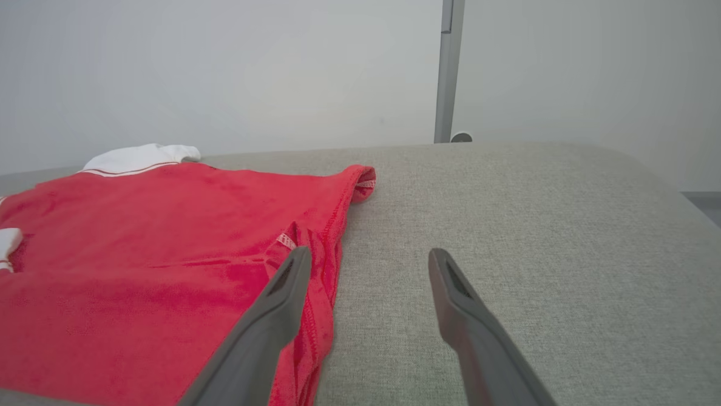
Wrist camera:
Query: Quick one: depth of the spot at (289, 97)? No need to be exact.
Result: 55 centimeters
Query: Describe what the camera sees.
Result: A piece of fabric with some white parts lies on the left side of a grey surface, and the right side is mostly bare. Two dark gripper fingers reach in from the bottom edge. Behind the surface is a plain pale wall with a vertical strip on it.
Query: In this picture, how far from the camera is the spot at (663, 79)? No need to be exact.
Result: 52 centimeters
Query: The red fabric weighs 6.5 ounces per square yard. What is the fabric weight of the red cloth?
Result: 6.5 ounces per square yard
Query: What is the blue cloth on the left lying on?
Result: The cloth on the left is red, not blue, and it lies on a grey surface.
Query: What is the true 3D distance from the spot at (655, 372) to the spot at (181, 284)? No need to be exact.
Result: 29 centimeters
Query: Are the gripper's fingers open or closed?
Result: The gripper's fingers are open, with a gap between them.
